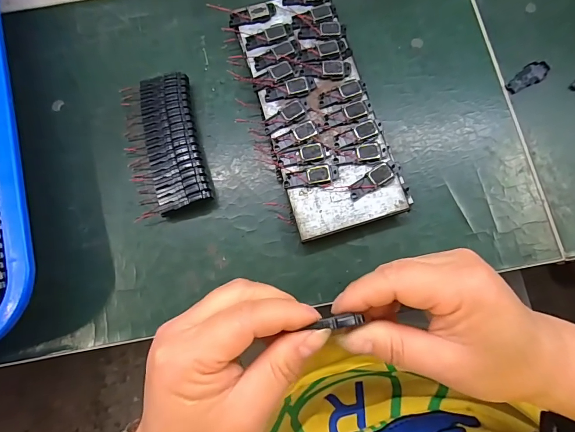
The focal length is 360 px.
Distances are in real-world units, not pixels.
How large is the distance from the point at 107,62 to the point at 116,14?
0.05 metres

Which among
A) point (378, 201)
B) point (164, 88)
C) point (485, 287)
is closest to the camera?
point (485, 287)

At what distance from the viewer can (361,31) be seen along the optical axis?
11.83 inches

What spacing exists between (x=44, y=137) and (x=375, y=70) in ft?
0.90

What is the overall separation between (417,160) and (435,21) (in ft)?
0.42

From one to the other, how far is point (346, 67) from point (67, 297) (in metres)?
0.26

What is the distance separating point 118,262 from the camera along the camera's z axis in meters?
0.27

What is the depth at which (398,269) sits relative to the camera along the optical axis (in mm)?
185

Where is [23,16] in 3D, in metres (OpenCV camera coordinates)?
(-0.233, -0.177, 0.322)

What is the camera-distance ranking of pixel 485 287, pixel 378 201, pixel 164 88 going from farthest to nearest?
pixel 164 88 → pixel 378 201 → pixel 485 287

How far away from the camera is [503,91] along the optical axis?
0.28 metres

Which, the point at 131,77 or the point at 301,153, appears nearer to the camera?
the point at 301,153

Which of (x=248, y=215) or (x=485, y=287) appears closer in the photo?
(x=485, y=287)

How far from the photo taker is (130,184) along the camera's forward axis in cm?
28.3

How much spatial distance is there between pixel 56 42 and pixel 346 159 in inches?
10.73

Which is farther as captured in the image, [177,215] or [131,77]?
[131,77]

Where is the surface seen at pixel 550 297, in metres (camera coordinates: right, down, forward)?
(0.720, 0.222, 0.972)

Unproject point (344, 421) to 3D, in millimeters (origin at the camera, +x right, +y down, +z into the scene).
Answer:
(42, 151, 275)

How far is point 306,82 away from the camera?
272 mm

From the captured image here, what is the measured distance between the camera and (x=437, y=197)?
269mm

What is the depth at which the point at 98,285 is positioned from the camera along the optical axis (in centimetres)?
27.1

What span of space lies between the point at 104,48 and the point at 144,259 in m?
0.19

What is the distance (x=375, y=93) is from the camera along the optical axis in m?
0.29
